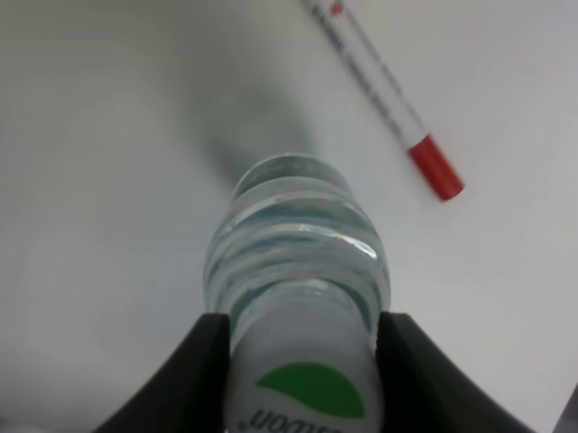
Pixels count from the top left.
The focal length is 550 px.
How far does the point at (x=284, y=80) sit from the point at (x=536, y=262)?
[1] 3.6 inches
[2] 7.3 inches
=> 2
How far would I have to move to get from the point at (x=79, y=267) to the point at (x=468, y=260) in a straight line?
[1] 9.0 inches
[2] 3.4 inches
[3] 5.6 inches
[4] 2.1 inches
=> 1
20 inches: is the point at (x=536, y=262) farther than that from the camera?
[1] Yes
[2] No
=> 2
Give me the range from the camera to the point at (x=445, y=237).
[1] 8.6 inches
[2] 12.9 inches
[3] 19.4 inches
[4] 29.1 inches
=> 2
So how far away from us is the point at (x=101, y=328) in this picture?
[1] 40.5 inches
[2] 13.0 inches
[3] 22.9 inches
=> 2
